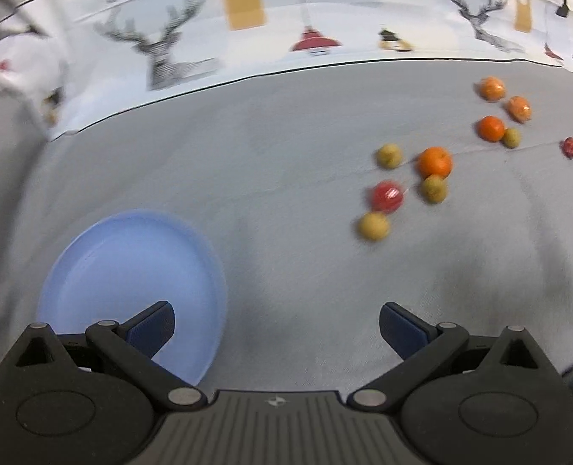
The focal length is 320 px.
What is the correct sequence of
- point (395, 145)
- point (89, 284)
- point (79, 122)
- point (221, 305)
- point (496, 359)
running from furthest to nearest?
point (79, 122), point (395, 145), point (89, 284), point (221, 305), point (496, 359)

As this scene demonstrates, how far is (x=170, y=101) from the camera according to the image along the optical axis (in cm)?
40.7

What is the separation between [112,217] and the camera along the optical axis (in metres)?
0.286

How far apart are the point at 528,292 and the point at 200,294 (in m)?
0.315

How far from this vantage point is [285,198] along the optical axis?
314 millimetres

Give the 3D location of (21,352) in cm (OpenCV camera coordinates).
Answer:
(-7.7, 3.6, 6.2)

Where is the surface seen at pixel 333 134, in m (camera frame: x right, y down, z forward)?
(0.055, -0.115, 0.353)

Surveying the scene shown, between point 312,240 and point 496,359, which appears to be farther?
point 312,240

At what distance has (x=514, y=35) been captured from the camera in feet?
1.497

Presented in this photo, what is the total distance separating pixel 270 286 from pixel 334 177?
0.434 ft

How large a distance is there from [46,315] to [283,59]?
1.531 ft

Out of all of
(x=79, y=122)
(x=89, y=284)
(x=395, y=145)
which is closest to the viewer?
(x=89, y=284)

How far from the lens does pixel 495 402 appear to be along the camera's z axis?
0.050m

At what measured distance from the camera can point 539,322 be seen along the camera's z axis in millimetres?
227

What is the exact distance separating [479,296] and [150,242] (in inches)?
12.40

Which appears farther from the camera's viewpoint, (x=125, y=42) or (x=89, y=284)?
(x=125, y=42)

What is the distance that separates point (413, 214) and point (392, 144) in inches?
3.23

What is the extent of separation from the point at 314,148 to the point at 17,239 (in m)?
0.390

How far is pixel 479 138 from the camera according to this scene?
33.9 centimetres

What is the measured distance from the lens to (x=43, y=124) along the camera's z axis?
0.365 metres

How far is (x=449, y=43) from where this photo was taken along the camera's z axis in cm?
44.4

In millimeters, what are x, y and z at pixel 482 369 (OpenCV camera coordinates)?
(51, 35, 64)
